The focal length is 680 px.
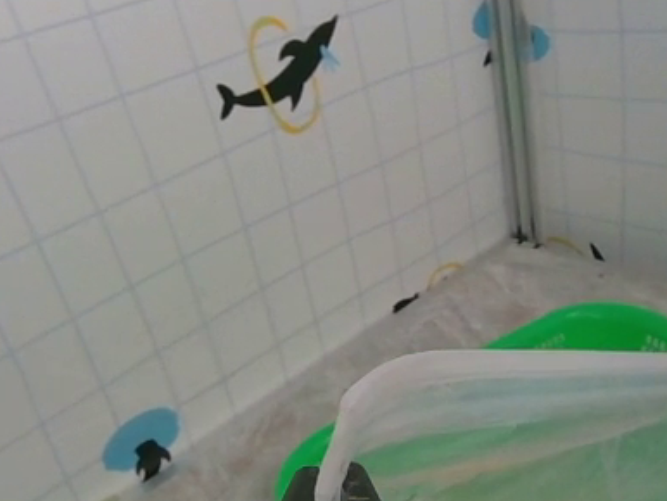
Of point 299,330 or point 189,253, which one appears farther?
point 299,330

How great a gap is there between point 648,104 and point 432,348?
15.46 inches

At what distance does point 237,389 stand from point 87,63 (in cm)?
39.1

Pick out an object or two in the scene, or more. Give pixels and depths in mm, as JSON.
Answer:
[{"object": "zipper", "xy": [548, 361], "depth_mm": 162}]

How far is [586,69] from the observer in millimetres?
864

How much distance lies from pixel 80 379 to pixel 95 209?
0.554ft

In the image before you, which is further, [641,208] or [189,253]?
[641,208]

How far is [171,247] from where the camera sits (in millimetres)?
693

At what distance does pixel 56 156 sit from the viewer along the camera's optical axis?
60.2cm

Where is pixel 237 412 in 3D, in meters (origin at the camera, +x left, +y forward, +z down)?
(0.113, 0.791, 0.190)

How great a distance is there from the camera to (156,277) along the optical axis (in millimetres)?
688

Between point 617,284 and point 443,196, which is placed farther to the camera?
point 443,196

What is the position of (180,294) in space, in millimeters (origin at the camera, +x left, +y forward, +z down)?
(161, 710, 47)

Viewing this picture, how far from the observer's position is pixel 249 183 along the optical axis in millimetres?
736

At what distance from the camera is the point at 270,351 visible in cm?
80.3

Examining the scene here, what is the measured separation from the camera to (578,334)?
2.078 ft

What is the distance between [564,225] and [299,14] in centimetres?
50.8

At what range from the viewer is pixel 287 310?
0.807m
